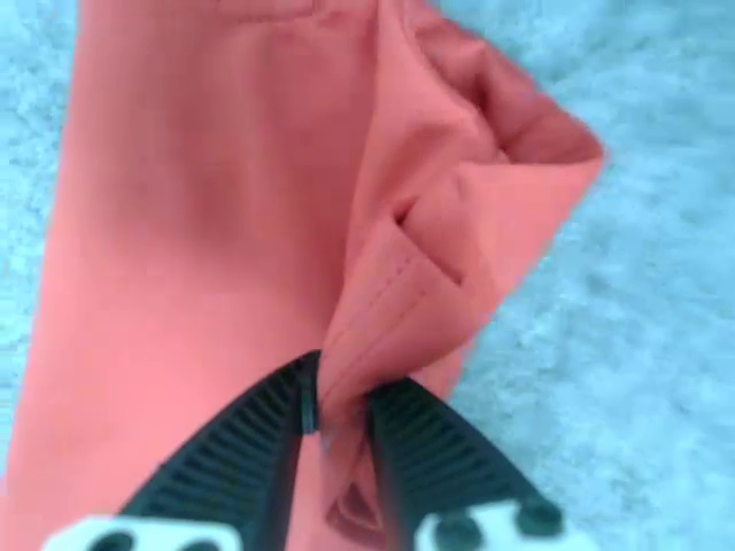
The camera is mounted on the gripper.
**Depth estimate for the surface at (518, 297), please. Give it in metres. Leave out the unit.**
0.154

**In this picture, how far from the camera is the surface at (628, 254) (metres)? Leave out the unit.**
0.148

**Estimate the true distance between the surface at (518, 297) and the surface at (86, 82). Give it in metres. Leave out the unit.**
0.136

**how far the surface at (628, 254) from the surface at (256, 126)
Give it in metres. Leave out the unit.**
0.110

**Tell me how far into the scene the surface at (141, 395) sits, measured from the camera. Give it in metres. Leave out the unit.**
0.159

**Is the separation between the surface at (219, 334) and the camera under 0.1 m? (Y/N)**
N

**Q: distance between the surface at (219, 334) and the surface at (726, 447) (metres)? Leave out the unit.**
0.159

